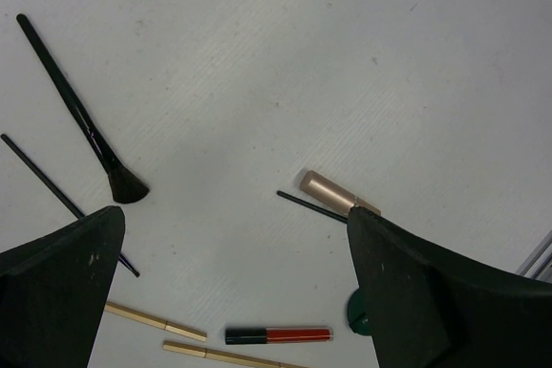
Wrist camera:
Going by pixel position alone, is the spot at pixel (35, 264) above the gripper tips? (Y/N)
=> N
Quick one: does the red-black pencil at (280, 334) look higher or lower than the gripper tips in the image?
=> Lower
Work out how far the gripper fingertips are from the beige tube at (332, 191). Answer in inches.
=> 7.8 inches
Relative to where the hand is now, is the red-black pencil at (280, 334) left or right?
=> Right
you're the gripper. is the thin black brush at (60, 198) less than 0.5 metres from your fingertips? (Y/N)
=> Y
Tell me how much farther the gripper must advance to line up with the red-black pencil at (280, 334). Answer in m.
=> 0.022 metres
